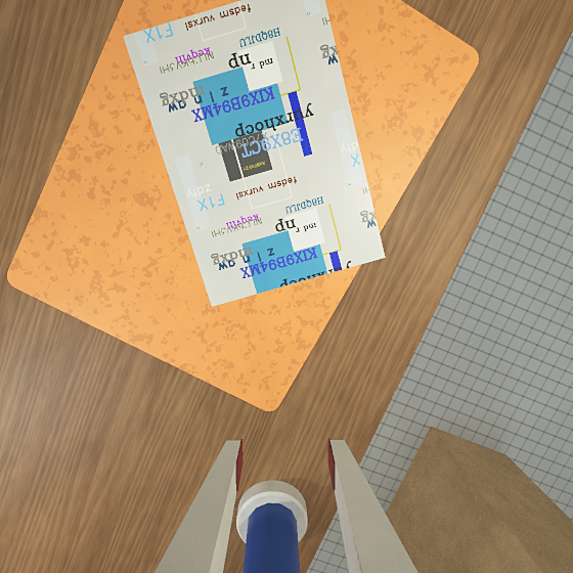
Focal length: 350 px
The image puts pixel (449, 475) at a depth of 116 cm.
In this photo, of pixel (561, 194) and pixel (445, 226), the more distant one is pixel (561, 194).
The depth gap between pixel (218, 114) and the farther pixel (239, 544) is 9 cm.
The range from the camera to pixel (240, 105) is 38 cm.
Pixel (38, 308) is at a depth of 41 cm.
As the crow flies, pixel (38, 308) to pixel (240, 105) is 33 cm.
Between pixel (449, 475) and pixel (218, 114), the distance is 127 cm.
